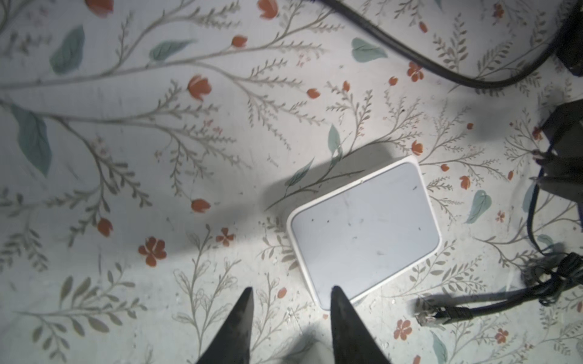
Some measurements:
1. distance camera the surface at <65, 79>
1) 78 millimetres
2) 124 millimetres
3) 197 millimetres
2
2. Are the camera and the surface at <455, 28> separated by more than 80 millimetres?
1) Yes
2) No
1
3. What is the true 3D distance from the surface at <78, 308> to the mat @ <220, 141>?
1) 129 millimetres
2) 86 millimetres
1
